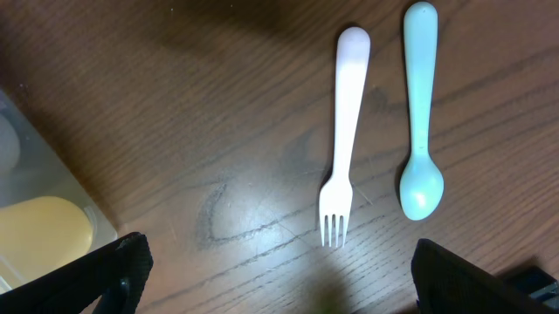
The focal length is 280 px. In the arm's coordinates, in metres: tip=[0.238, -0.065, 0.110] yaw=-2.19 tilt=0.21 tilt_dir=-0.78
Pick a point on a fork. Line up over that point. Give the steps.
Fork: at (354, 42)
Going straight down, the gripper lands at: (272, 165)
Offset right in the picture ≈ 0.053 m
Offset up in the picture ≈ 0.087 m
Picture right, in the arm's axes = (cos(yaw), sin(yaw)) = (cos(-2.19), sin(-2.19)) = (-0.580, -0.814)
Picture up, in the arm's axes = (-sin(yaw), cos(yaw)) = (0.814, -0.580)
Move = offset right × picture right + offset up × picture up = 0.053 × (-0.580, -0.814) + 0.087 × (0.814, -0.580) = (0.040, -0.094) m
Target = tip + move = (0.238, -0.065) + (0.040, -0.094) = (0.278, -0.159) m
Length of the move = √(0.040² + (-0.094)²) = 0.102 m
Lined up before moving (within 0.02 m)? 0.102 ≥ 0.02, so no
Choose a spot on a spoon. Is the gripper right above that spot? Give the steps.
Spoon: at (422, 182)
Going straight down, the gripper lands at: (272, 165)
Offset right in the picture ≈ 0.112 m
Offset up in the picture ≈ -0.010 m
Picture right, in the arm's axes = (cos(yaw), sin(yaw)) = (cos(-2.19), sin(-2.19)) = (-0.580, -0.814)
Picture up, in the arm's axes = (-sin(yaw), cos(yaw)) = (0.814, -0.580)
Move = offset right × picture right + offset up × picture up = 0.112 × (-0.580, -0.814) + (-0.010) × (0.814, -0.580) = (-0.073, -0.085) m
Target = tip + move = (0.238, -0.065) + (-0.073, -0.085) = (0.165, -0.150) m
Length of the move = √((-0.073)² + (-0.085)²) = 0.112 m
Lined up (within 0.02 m)? 0.112 ≥ 0.02, so no
